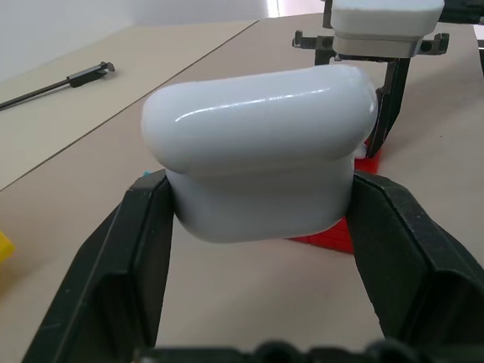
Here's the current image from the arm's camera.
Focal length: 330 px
(1) How much jaw opening does the case require?
Solution: 4.3 centimetres.
